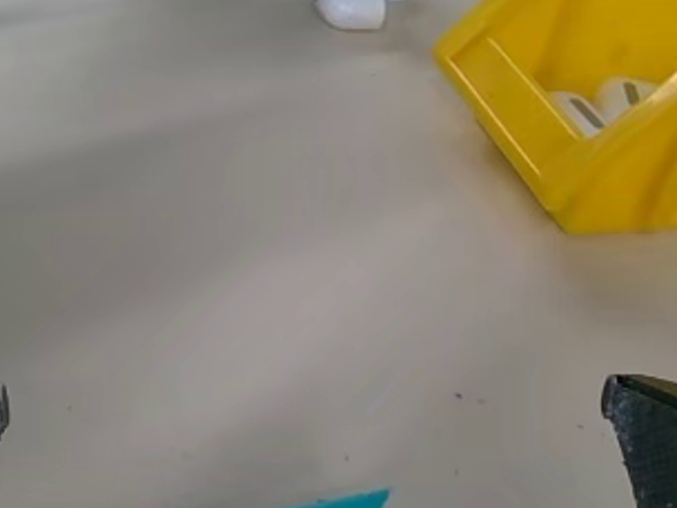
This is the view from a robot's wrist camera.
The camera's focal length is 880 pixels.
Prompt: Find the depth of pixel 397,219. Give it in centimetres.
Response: 36.6 cm

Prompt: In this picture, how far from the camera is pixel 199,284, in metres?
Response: 0.315 m

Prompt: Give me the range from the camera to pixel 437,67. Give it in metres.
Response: 0.475 m

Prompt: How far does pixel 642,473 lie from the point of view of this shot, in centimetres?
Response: 9.7 cm

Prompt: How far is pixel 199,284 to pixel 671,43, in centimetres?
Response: 28.2 cm

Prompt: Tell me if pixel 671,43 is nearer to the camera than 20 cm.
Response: no

